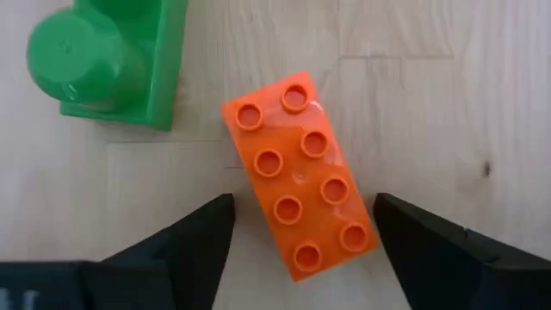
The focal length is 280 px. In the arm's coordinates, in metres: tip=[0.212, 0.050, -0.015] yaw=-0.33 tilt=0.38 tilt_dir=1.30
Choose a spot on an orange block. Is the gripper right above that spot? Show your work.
Orange block: pixel (301, 198)
Going straight down, the gripper lands at: (304, 204)
Gap right in the picture ≈ -0.003 m
Gap up in the picture ≈ 0.005 m
Picture right, in the arm's axes = (cos(yaw), sin(yaw)) = (cos(-0.33), sin(-0.33)) = (0.946, -0.324)
Picture up, in the arm's axes = (-sin(yaw), cos(yaw)) = (0.324, 0.946)
Move = gap right * picture right + gap up * picture up = -0.003 * (0.946, -0.324) + 0.005 * (0.324, 0.946) = (-0.001, 0.006) m
Target = tip + move = (0.212, 0.050) + (-0.001, 0.006) = (0.211, 0.056) m
Distance to move = sqrt((-0.001)^2 + 0.006^2) = 0.006 m
Lined up (within 0.02 m)? 0.006 < 0.02, so yes
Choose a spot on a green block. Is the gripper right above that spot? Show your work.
Green block: pixel (111, 56)
Going straight down, the gripper lands at: (304, 204)
Gap right in the picture ≈ -0.056 m
Gap up in the picture ≈ 0.045 m
Picture right, in the arm's axes = (cos(yaw), sin(yaw)) = (cos(-0.33), sin(-0.33)) = (0.946, -0.324)
Picture up, in the arm's axes = (-sin(yaw), cos(yaw)) = (0.324, 0.946)
Move = gap right * picture right + gap up * picture up = -0.056 * (0.946, -0.324) + 0.045 * (0.324, 0.946) = (-0.038, 0.061) m
Target = tip + move = (0.212, 0.050) + (-0.038, 0.061) = (0.174, 0.111) m
Distance to move = sqrt((-0.038)^2 + 0.061^2) = 0.072 m
Lined up (within 0.02 m)? 0.072 >= 0.02, so no
